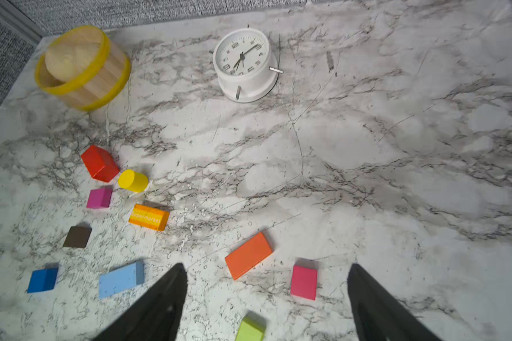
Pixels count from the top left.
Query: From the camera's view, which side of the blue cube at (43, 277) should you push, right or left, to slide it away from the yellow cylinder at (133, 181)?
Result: right
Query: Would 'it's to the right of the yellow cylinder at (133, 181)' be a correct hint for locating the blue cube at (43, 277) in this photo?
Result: no
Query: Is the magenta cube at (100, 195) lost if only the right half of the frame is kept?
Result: yes
